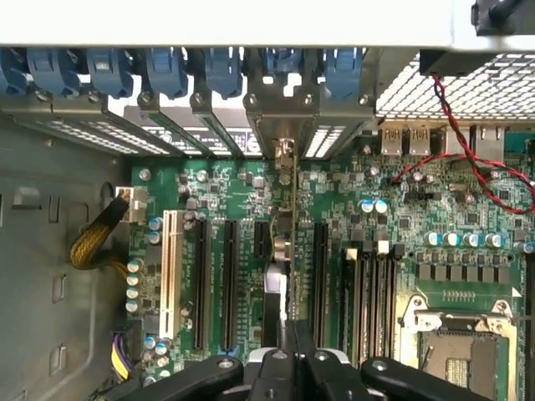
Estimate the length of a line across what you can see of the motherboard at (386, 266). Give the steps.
Actual size ≈ 27.6 cm
Edge pixels: (130, 255), (529, 273)
Size in pixels = √((529 − 130)² + (273 − 255)²) = 399 px
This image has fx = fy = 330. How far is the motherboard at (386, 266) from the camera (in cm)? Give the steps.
Distance = focal length × actual size ÷ size in pixels = 330 × 27.6 ÷ 399 = 22.8 cm
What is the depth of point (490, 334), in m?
0.219
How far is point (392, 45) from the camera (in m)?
0.080
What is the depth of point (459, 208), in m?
0.224
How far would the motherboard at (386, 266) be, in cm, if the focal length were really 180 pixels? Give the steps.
Distance = focal length × actual size ÷ size in pixels = 180 × 27.6 ÷ 399 = 12.5 cm
